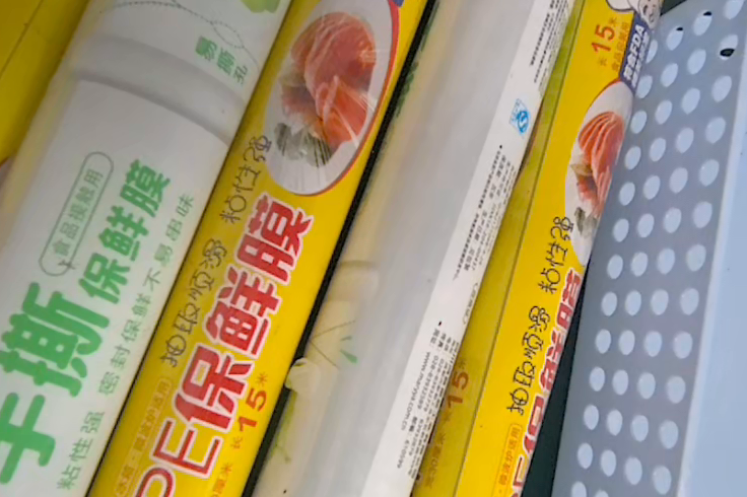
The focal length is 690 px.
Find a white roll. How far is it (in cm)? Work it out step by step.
Location: (364, 382)
Edges: (359, 212), (489, 255)
Apparent size = √((489 - 359)² + (255 - 212)²) = 137 px
Real size ≈ 4.5 cm
Depth = focal length × real size / apparent size = 690 × 4.5 / 137 = 22.7 cm
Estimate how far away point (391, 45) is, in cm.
22.0
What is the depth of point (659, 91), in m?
0.30
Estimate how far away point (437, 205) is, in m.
0.22
